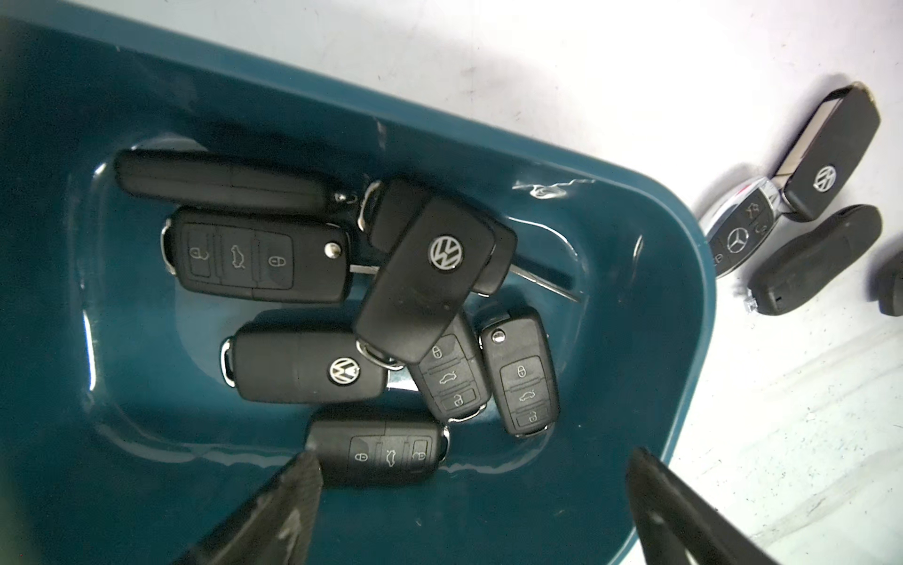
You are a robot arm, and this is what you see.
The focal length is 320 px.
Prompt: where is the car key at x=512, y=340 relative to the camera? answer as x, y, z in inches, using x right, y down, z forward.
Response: [0.9, 1.0, 5.9]

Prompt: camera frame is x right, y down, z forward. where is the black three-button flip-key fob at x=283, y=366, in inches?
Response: [-2.9, 1.2, 5.1]

